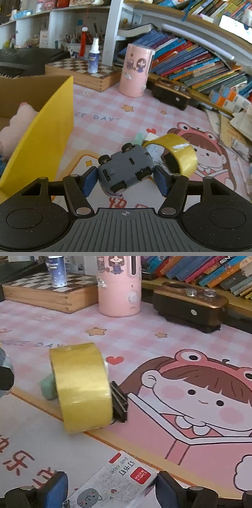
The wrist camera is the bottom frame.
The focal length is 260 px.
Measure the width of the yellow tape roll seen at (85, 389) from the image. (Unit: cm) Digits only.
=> 4.4
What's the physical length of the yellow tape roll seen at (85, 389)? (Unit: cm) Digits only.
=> 7.9
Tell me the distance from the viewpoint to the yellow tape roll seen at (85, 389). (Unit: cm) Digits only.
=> 21.2
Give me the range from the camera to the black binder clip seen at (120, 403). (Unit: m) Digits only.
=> 0.272
